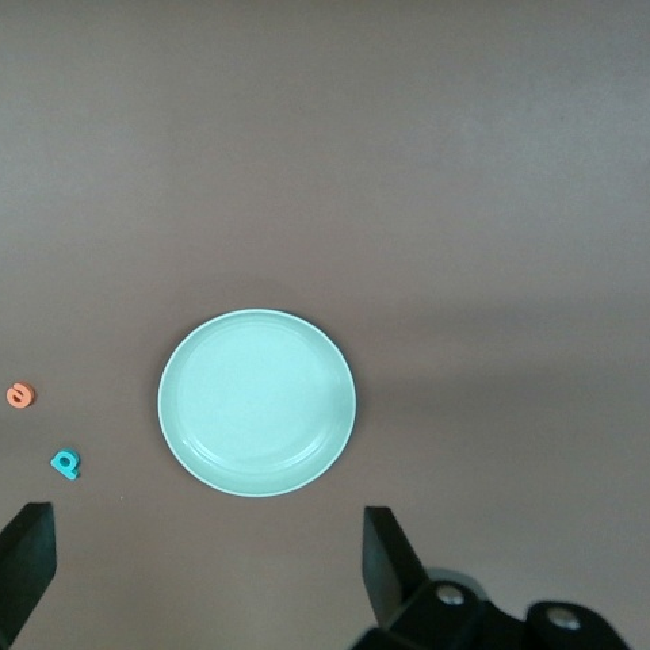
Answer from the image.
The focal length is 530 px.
the mint-green plate at pixel (255,393) from gripper fingertips	38 cm
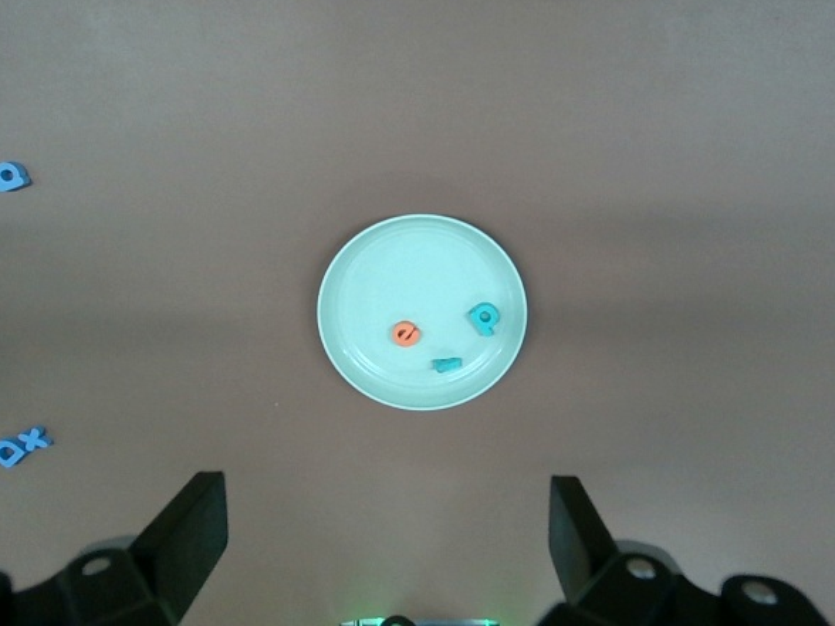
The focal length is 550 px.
the mint-green plate at pixel (421,270) from gripper fingertips	37 cm
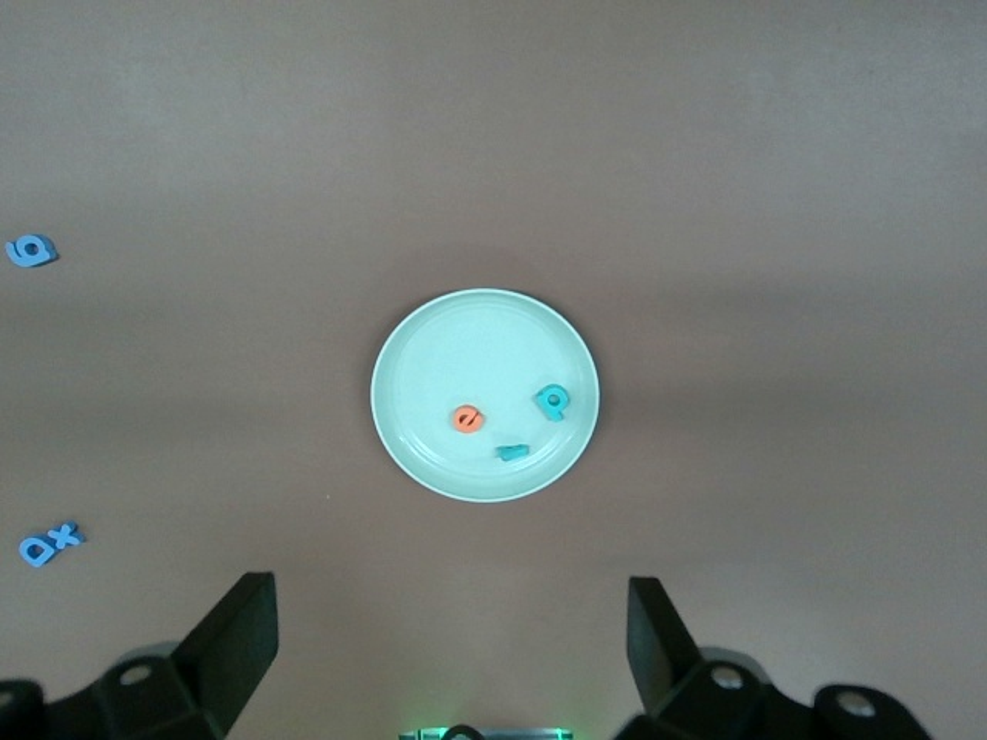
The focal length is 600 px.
the mint-green plate at pixel (485,347) from gripper fingertips	37 cm
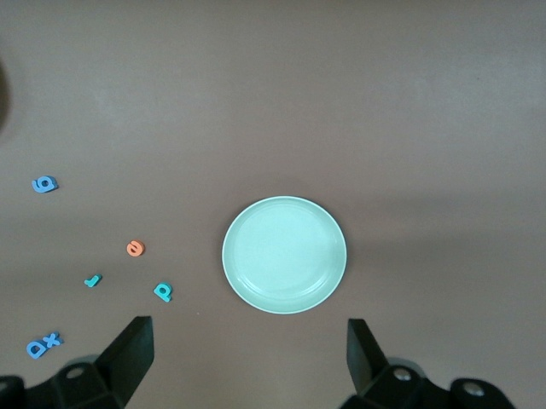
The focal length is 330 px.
the mint-green plate at pixel (285,250) from gripper fingertips	38 cm
